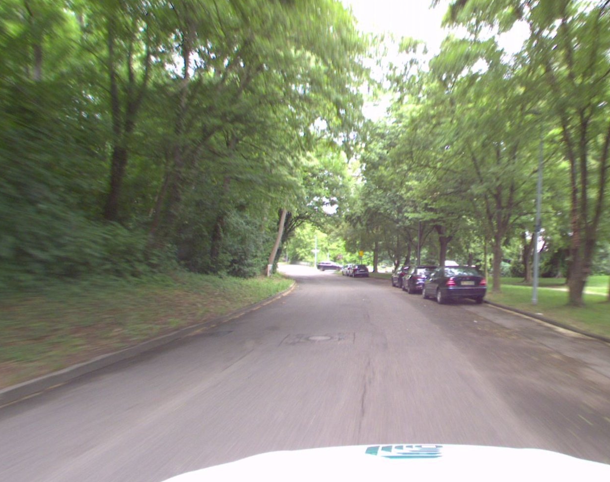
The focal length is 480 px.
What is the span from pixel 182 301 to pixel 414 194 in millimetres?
12571

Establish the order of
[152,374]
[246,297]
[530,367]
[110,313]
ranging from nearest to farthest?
[530,367] < [152,374] < [110,313] < [246,297]

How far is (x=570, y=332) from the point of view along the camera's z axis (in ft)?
30.4

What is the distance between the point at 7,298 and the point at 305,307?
991cm

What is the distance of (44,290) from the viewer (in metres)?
10.6

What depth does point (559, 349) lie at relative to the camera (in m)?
7.35

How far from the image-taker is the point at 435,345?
329 inches

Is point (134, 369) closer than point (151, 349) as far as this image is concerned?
Yes

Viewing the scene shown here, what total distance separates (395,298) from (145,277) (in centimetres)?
974

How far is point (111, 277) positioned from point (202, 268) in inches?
653

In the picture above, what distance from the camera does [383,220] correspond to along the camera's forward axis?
49708 mm

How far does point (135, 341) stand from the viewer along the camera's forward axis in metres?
9.43

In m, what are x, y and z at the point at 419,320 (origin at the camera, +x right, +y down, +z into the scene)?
(3.10, 2.08, 12.18)

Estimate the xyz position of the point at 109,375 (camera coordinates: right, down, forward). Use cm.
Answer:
(-263, 189, 733)

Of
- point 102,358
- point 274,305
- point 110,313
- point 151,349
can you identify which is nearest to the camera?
point 102,358

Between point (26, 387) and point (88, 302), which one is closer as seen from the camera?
point (26, 387)

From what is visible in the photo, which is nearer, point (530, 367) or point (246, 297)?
point (530, 367)

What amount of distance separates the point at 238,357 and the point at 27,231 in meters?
5.70

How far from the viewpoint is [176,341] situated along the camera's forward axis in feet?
34.4

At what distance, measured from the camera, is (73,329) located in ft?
30.4

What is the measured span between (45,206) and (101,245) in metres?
1.79

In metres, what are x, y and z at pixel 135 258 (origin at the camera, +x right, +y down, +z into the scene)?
(-4.60, 0.52, 14.88)

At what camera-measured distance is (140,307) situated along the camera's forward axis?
12445 mm
